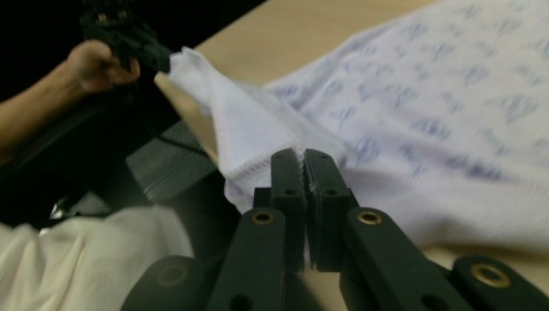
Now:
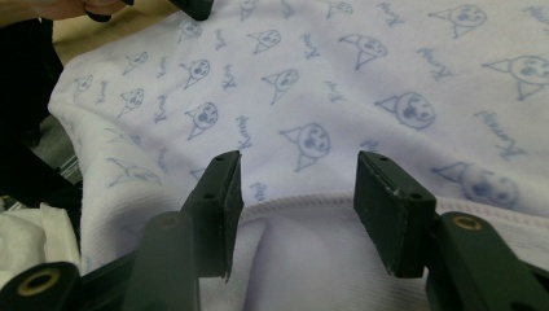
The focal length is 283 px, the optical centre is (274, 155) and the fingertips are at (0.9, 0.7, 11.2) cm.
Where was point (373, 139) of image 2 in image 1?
[408, 145]
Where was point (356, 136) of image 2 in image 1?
[397, 144]
